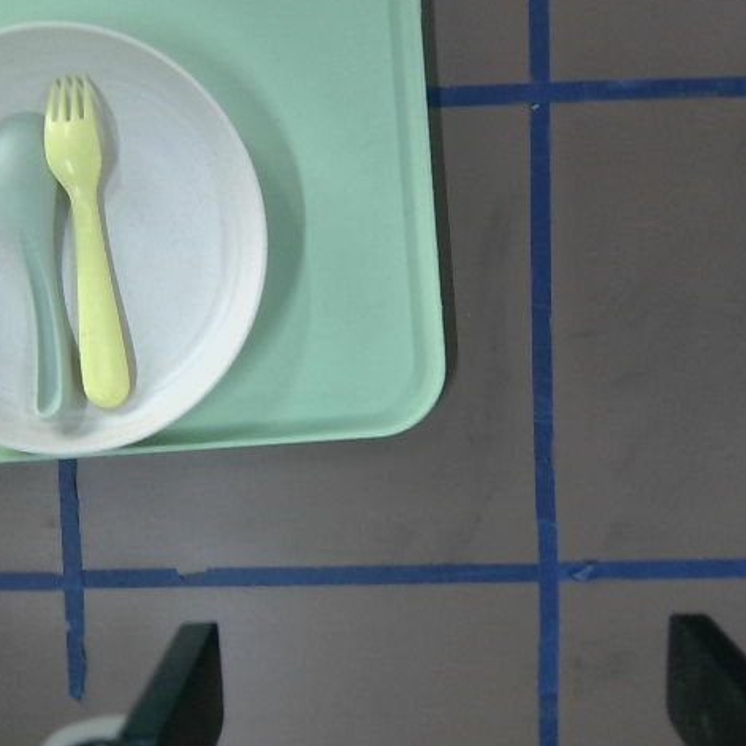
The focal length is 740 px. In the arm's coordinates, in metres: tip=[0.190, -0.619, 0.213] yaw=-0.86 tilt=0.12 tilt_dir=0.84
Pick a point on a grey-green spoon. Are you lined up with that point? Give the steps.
Grey-green spoon: pixel (21, 179)
Spot straight below the gripper: (419, 489)
Gap right in the picture ≈ -0.186 m
Gap up in the picture ≈ 0.155 m
Picture right, in the arm's axes = (cos(yaw), sin(yaw)) = (cos(-0.86), sin(-0.86)) = (0.652, -0.758)
Picture up, in the arm's axes = (-sin(yaw), cos(yaw)) = (0.758, 0.652)
Move = gap right * picture right + gap up * picture up = -0.186 * (0.652, -0.758) + 0.155 * (0.758, 0.652) = (-0.004, 0.242) m
Goal = tip + move = (0.190, -0.619) + (-0.004, 0.242) = (0.186, -0.377) m
Length of the move = sqrt((-0.004)^2 + 0.242^2) = 0.242 m
Lined up (within 0.02 m)? 0.242 >= 0.02, so no
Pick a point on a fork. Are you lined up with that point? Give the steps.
Fork: pixel (73, 151)
Spot straight below the gripper: (419, 489)
Gap right in the picture ≈ -0.161 m
Gap up in the picture ≈ 0.167 m
Picture right, in the arm's axes = (cos(yaw), sin(yaw)) = (cos(-0.86), sin(-0.86)) = (0.652, -0.758)
Picture up, in the arm's axes = (-sin(yaw), cos(yaw)) = (0.758, 0.652)
Move = gap right * picture right + gap up * picture up = -0.161 * (0.652, -0.758) + 0.167 * (0.758, 0.652) = (0.022, 0.231) m
Goal = tip + move = (0.190, -0.619) + (0.022, 0.231) = (0.212, -0.388) m
Length of the move = sqrt(0.022^2 + 0.231^2) = 0.232 m
Lined up (within 0.02 m)? 0.232 >= 0.02, so no
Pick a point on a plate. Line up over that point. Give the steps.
Plate: pixel (182, 198)
Spot straight below the gripper: (419, 489)
Gap right in the picture ≈ -0.113 m
Gap up in the picture ≈ 0.148 m
Picture right, in the arm's axes = (cos(yaw), sin(yaw)) = (cos(-0.86), sin(-0.86)) = (0.652, -0.758)
Picture up, in the arm's axes = (-sin(yaw), cos(yaw)) = (0.758, 0.652)
Move = gap right * picture right + gap up * picture up = -0.113 * (0.652, -0.758) + 0.148 * (0.758, 0.652) = (0.039, 0.182) m
Goal = tip + move = (0.190, -0.619) + (0.039, 0.182) = (0.229, -0.437) m
Length of the move = sqrt(0.039^2 + 0.182^2) = 0.186 m
Lined up before moving (within 0.02 m)? 0.186 >= 0.02, so no
